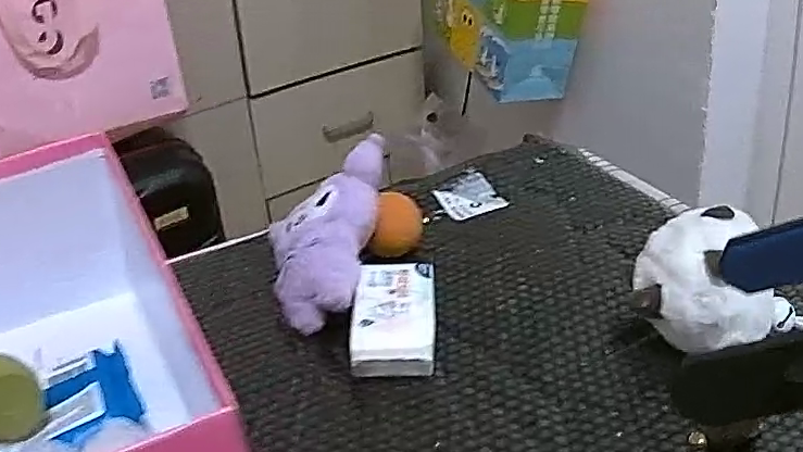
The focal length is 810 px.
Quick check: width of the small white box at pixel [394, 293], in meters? 0.043 meters
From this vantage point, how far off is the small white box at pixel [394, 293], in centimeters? 43.9 centimeters
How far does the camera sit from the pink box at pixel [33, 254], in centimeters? 42.9 centimeters
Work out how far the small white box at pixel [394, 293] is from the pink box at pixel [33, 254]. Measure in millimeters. 220 millimeters
